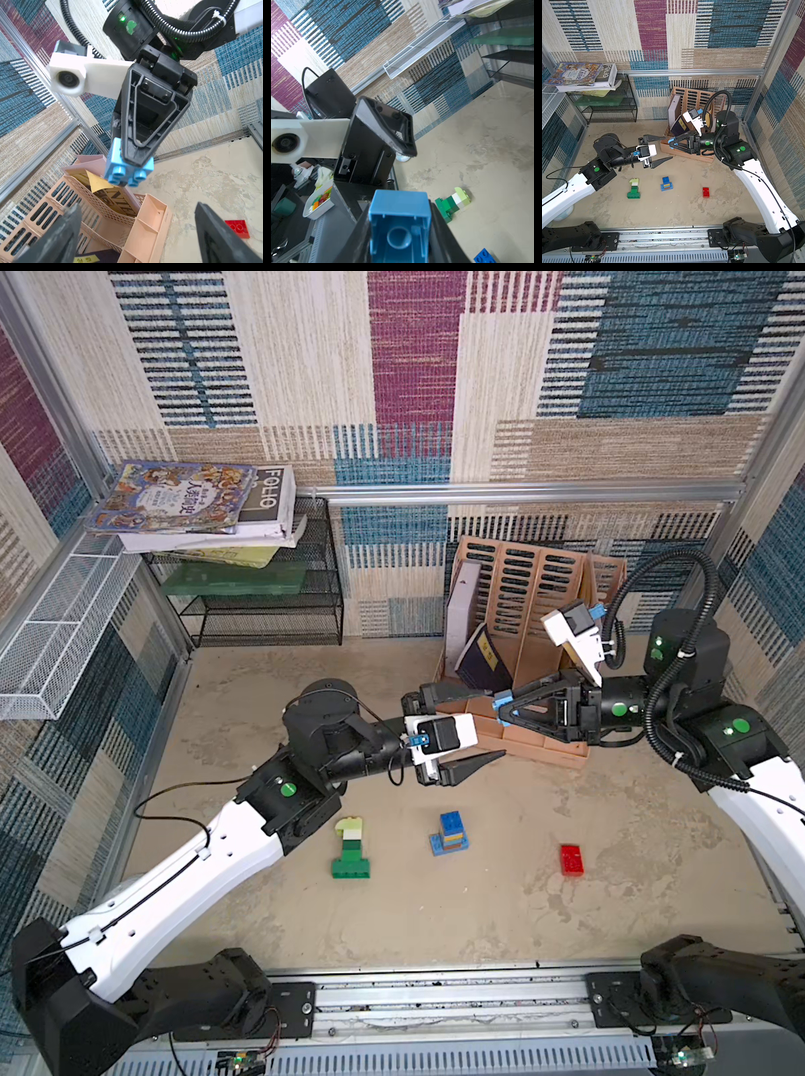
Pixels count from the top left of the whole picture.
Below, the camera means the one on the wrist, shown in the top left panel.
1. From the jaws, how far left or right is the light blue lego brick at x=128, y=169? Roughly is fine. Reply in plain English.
The lateral move that lines the hand up with the light blue lego brick at x=128, y=169 is 1 cm to the left.
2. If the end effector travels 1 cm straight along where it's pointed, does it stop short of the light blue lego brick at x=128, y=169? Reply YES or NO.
YES
